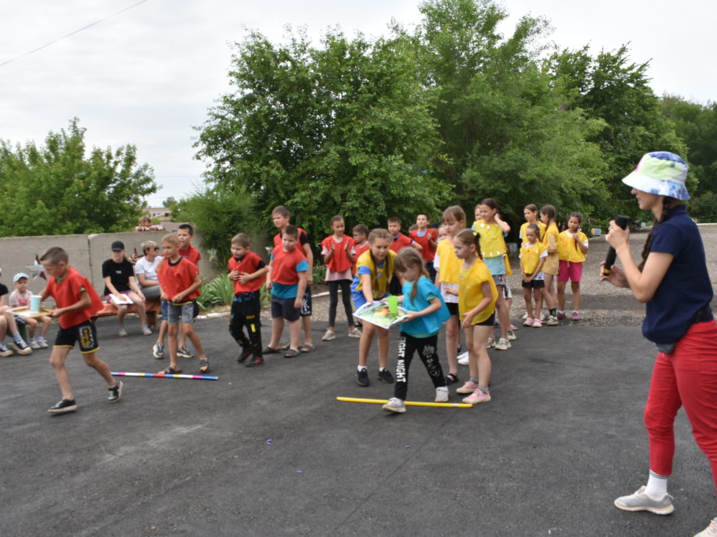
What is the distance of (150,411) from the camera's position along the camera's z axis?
19.0 feet

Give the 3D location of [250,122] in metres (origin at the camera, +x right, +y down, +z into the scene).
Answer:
(-3.03, -4.12, 16.69)

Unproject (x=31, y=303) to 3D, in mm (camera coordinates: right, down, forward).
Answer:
(-3149, 341, 5742)

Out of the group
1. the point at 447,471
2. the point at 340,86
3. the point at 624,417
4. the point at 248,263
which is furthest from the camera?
the point at 340,86

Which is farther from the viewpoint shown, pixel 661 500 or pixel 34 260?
pixel 34 260

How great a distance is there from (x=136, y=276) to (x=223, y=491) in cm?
769

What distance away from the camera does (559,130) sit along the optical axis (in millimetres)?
23753

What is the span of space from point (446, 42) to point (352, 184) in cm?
923

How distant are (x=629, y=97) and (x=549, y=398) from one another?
39052mm

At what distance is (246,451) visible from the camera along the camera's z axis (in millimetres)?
4632

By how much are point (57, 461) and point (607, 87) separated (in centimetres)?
4085

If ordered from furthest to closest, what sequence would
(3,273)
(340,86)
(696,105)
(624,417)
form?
1. (696,105)
2. (340,86)
3. (3,273)
4. (624,417)

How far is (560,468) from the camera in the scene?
4.01 m

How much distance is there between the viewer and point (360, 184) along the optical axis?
1625cm

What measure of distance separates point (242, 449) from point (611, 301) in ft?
30.0

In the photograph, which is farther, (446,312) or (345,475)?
(446,312)

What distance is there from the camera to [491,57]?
23.0 metres

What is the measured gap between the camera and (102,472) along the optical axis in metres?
4.34

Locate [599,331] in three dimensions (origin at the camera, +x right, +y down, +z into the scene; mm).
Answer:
(3504, 916, 8599)

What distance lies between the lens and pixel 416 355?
25.5 feet

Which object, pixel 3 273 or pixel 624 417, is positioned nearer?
pixel 624 417

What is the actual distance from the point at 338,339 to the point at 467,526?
5.86m

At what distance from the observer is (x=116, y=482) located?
417cm
